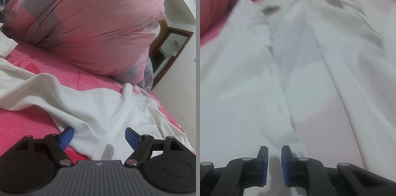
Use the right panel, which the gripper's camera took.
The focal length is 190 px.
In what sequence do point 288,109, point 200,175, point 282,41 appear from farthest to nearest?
point 282,41 → point 288,109 → point 200,175

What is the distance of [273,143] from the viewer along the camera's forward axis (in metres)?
0.160

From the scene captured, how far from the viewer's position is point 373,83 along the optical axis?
0.549ft

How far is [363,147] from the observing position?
0.455 feet

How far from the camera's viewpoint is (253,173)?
87 millimetres

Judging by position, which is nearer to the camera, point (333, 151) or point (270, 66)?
point (333, 151)

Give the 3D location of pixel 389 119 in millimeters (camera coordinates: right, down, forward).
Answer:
(79, 17, 145)

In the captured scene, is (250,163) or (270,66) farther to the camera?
(270,66)

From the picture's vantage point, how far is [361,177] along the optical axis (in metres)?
0.078

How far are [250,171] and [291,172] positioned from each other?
21 mm

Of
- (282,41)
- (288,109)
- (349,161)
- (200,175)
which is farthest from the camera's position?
(282,41)

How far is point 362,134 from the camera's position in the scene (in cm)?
14.4

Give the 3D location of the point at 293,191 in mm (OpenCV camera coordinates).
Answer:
(-2, 70, 128)

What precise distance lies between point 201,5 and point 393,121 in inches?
17.00

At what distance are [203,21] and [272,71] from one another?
28.4cm

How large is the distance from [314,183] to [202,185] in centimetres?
4.8

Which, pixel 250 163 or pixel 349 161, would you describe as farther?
pixel 349 161

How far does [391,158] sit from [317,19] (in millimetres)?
208

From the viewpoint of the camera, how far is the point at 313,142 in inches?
6.45

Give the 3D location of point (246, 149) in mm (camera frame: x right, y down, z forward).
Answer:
(-47, 47, 162)

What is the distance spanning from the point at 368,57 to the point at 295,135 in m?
0.109

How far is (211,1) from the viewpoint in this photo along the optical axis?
361 mm

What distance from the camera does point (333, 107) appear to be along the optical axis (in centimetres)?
17.4
